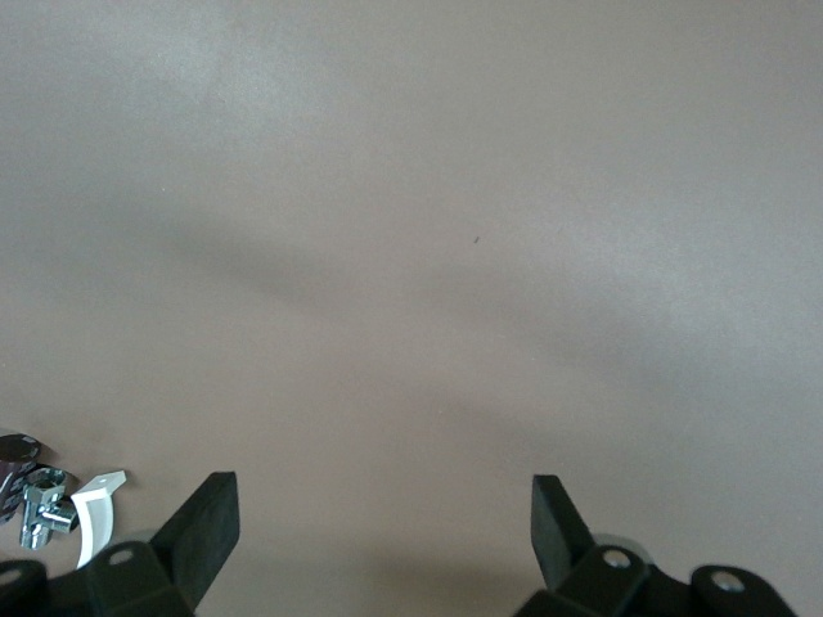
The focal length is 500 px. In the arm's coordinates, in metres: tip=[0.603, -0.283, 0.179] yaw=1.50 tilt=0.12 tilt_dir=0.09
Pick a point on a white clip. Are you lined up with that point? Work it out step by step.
White clip: pixel (93, 500)
Going straight down, the gripper lands at: (395, 350)
Offset right in the image: about -0.215 m
Offset up in the image: about -0.101 m
Image right, in the arm's axes = (cos(yaw), sin(yaw)) = (cos(1.50), sin(1.50)) = (0.071, 0.997)
Image up, in the arm's axes = (-sin(yaw), cos(yaw)) = (-0.997, 0.071)
Move = offset right * image right + offset up * image up = -0.215 * (0.071, 0.997) + (-0.101) * (-0.997, 0.071) = (0.085, -0.222) m
New position = tip + move = (0.603, -0.283) + (0.085, -0.222) = (0.688, -0.505) m
Length of the move = sqrt(0.085^2 + (-0.222)^2) = 0.238 m
Lined up (within 0.02 m)? 0.238 >= 0.02, so no
